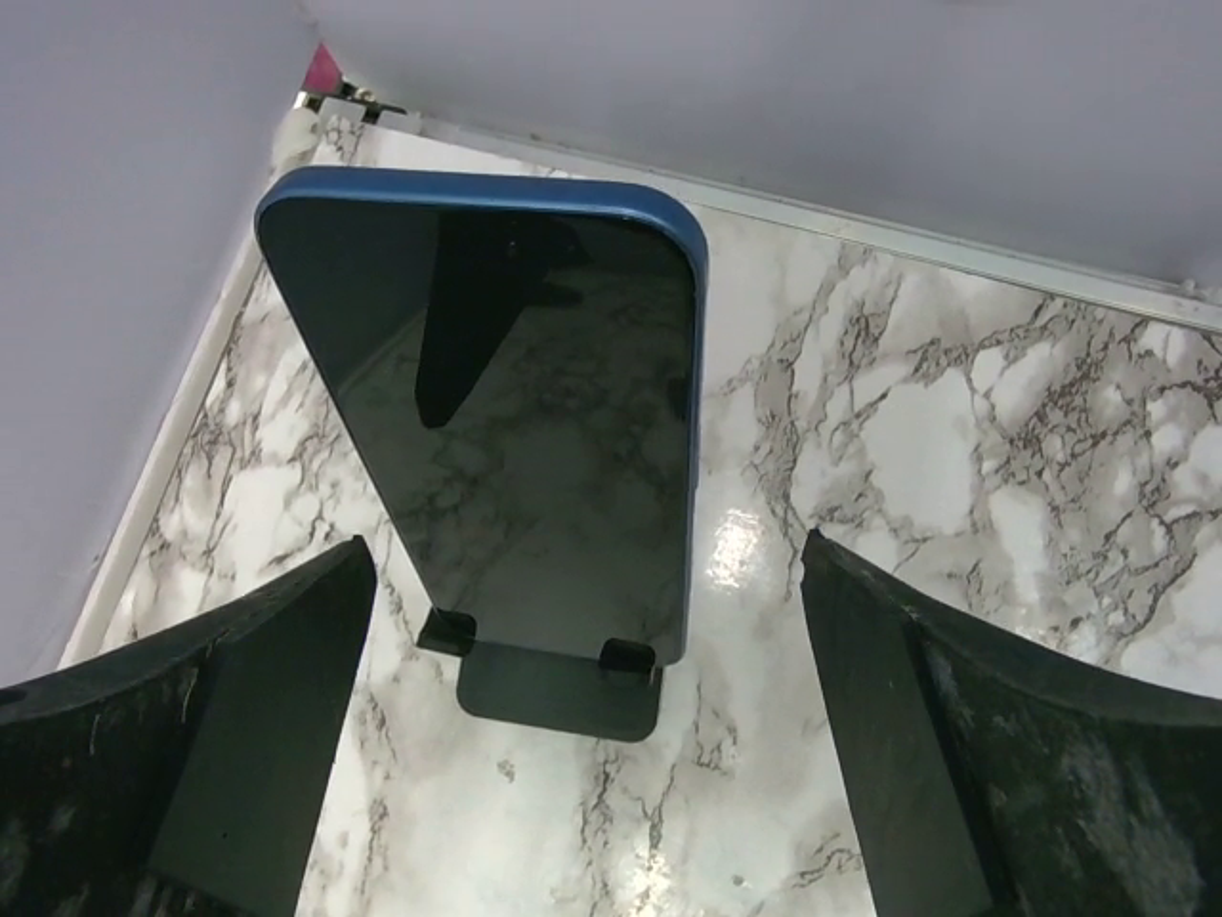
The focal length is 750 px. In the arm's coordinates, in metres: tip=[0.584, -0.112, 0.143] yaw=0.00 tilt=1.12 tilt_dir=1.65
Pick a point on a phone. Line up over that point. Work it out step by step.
Phone: pixel (506, 402)
Spot straight below the gripper: (607, 573)
Offset right in the image ≈ -0.010 m
Offset up in the image ≈ 0.026 m
Image right, in the arm's axes = (cos(yaw), sin(yaw)) = (cos(0.00), sin(0.00)) = (1.000, 0.000)
Image up, in the arm's axes = (-sin(yaw), cos(yaw)) = (0.000, 1.000)
Move = offset right * image right + offset up * image up = -0.010 * (1.000, 0.000) + 0.026 * (0.000, 1.000) = (-0.010, 0.026) m
Target = tip + move = (0.584, -0.112) + (-0.010, 0.026) = (0.574, -0.086) m
Length of the move = sqrt((-0.010)^2 + 0.026^2) = 0.028 m
Already lined up (within 0.02 m)? 0.028 >= 0.02, so no
